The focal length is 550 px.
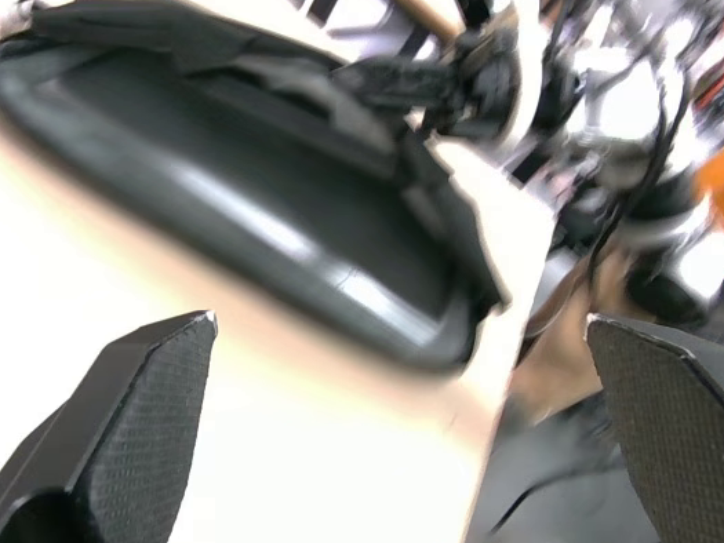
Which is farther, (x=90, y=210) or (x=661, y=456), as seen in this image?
(x=90, y=210)

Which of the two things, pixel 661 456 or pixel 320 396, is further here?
pixel 320 396

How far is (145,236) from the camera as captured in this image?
31.3cm

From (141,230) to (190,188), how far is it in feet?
0.13

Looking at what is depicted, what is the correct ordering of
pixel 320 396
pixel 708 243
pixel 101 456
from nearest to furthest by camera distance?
pixel 101 456 < pixel 320 396 < pixel 708 243

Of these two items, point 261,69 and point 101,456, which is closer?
point 101,456

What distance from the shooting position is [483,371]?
1.245 ft

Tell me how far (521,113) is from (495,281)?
0.479 ft

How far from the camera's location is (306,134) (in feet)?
1.22

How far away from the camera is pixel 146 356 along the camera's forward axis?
0.243ft

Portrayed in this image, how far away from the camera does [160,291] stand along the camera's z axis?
29.1 cm

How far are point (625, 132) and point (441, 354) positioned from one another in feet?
0.59

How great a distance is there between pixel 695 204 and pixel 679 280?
57 mm

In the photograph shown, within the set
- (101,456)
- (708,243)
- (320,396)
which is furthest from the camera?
(708,243)

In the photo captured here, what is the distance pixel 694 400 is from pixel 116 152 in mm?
321

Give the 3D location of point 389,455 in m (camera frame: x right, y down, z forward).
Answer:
(0.015, 0.099, 0.292)

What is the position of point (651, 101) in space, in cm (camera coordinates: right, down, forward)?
(17.9, -10.5, 34.0)

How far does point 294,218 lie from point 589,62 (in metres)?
0.20

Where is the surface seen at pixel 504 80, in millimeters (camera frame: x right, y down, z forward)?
(83, -111, 320)

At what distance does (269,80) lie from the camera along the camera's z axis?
358 millimetres

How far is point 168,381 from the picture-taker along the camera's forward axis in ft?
0.26

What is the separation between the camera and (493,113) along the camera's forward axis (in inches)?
12.84

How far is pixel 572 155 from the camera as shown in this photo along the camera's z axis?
1.145 ft
